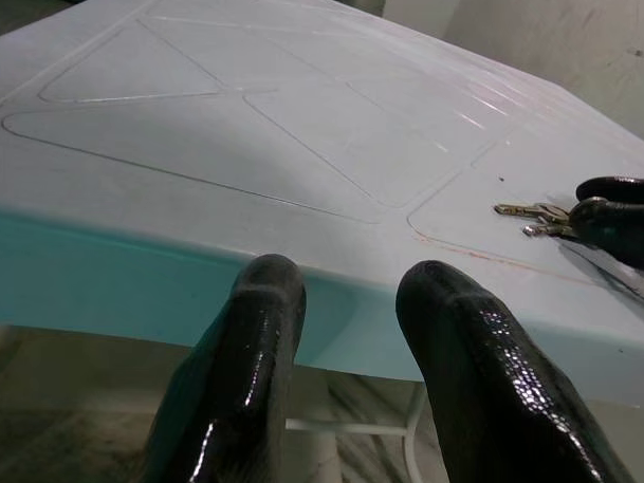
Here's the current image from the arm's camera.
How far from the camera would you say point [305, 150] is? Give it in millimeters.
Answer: Depth: 199 mm.
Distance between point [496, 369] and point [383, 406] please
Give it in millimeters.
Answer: Estimated: 961 mm.
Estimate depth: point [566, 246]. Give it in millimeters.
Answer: About 215 mm from the camera.
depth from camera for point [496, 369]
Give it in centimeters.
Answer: 6.3 cm.
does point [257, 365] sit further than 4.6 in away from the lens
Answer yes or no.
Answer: no
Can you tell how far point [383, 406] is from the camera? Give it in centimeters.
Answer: Around 95.2 cm.
